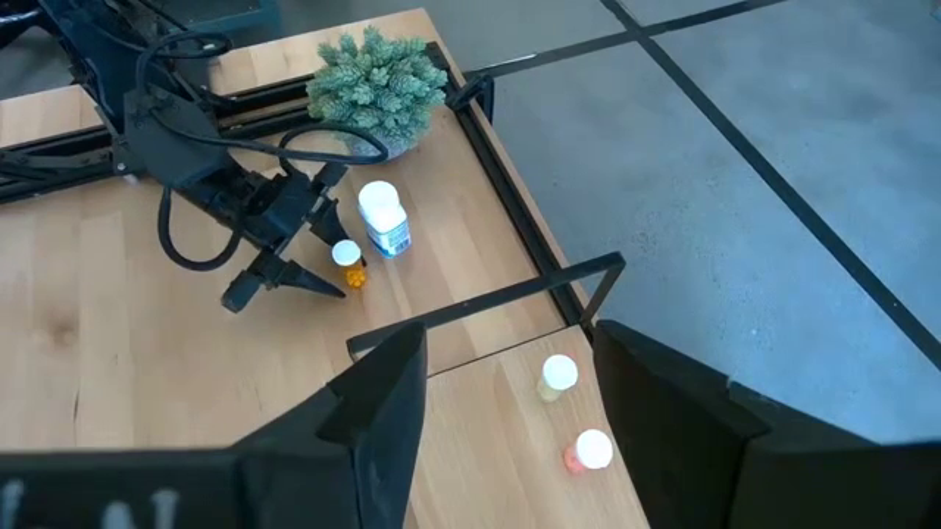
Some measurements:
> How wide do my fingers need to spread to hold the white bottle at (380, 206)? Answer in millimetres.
Roughly 41 mm.
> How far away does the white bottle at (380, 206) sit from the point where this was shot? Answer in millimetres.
Around 480 mm.
